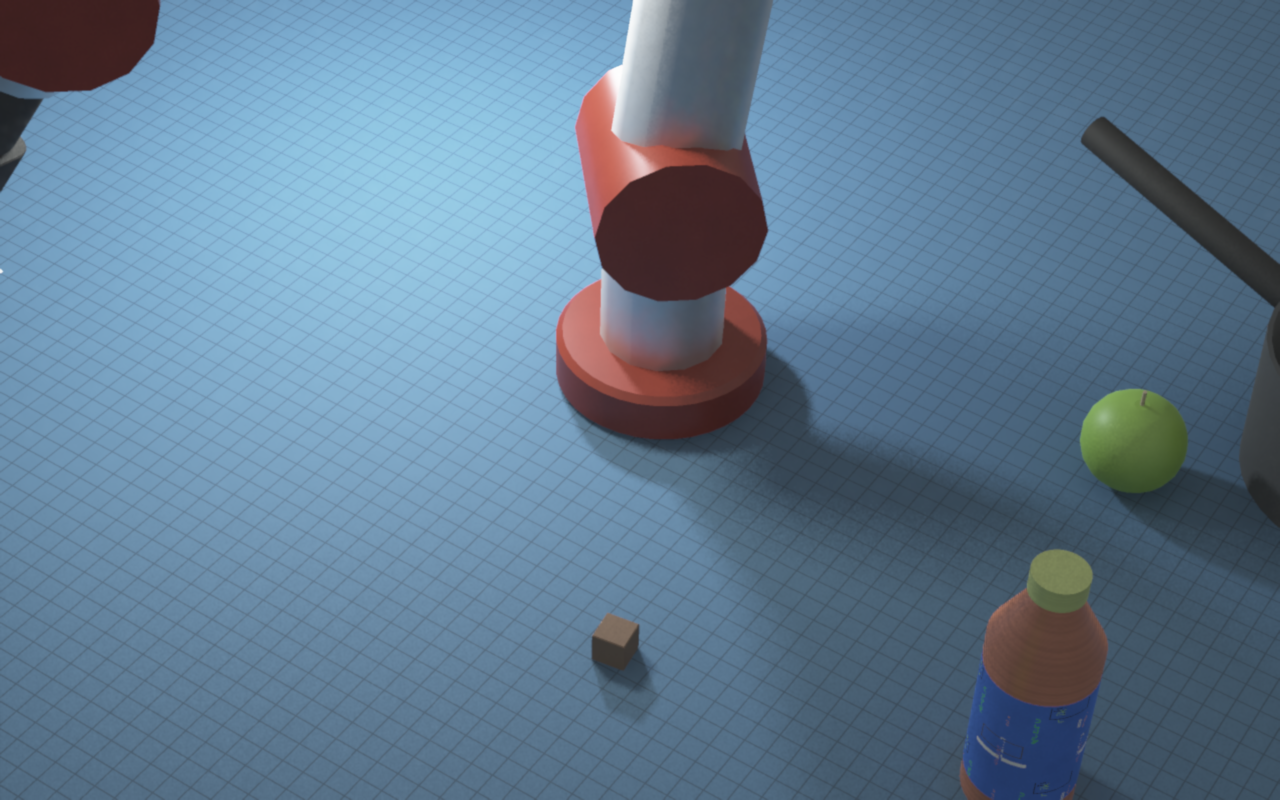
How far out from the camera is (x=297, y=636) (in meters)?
1.338

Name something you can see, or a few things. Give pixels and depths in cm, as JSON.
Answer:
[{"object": "cube", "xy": [615, 641], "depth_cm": 131.6}]

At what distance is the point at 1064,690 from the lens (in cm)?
118.5

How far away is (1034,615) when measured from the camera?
117.7 cm

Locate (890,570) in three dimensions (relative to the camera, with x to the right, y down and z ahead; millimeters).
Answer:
(144, 98, 1390)

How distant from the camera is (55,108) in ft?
5.570

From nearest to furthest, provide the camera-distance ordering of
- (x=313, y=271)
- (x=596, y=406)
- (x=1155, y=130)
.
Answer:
(x=596, y=406)
(x=313, y=271)
(x=1155, y=130)

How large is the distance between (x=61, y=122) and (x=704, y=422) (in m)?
0.539

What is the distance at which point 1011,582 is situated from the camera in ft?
4.546

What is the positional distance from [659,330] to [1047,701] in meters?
0.365

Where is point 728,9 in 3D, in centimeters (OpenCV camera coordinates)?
(4.7, -20.8, 129.0)

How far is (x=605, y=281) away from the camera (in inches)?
56.93

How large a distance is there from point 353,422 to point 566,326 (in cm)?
14.3

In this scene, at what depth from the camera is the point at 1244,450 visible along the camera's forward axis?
1452mm

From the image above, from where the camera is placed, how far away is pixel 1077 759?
1.236 metres

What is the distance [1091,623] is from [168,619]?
50.9 centimetres

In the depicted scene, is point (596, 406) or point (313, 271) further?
point (313, 271)

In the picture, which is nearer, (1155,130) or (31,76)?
(31,76)
